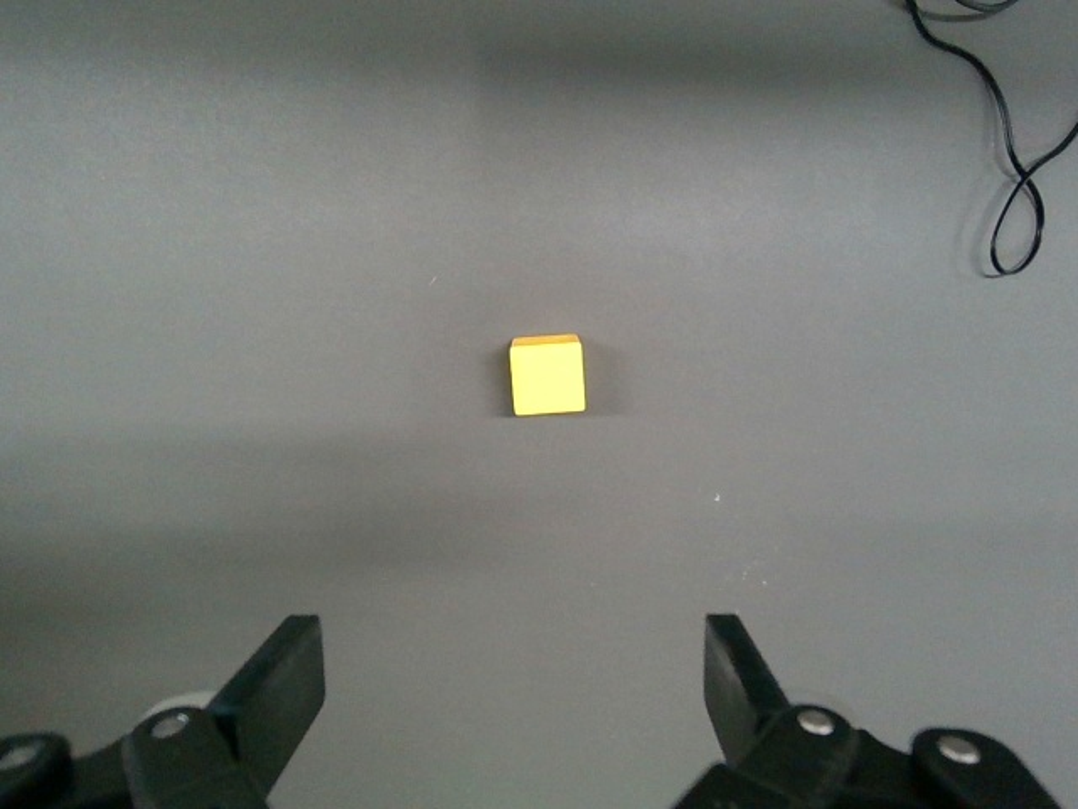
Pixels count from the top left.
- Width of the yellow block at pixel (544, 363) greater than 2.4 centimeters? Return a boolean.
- true
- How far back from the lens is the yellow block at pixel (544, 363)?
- About 46.1 centimeters from the camera.
